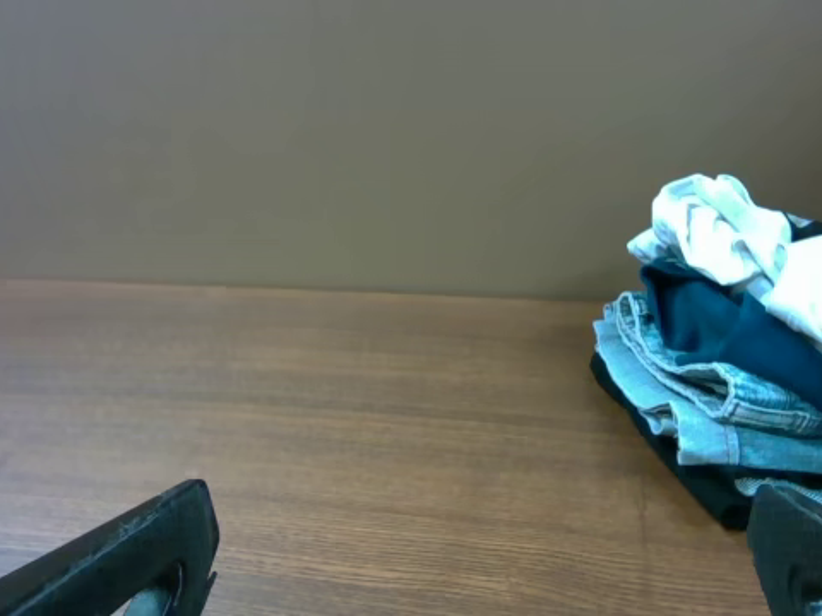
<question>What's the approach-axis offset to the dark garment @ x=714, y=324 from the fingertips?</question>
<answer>10.5 inches</answer>
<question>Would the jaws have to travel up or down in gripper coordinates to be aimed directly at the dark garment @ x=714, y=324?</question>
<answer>Down</answer>
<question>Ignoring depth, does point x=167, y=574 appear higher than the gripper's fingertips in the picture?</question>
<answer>No</answer>
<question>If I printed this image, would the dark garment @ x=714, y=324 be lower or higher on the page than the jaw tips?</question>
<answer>Higher</answer>
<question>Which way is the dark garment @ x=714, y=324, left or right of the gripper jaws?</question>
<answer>Right</answer>
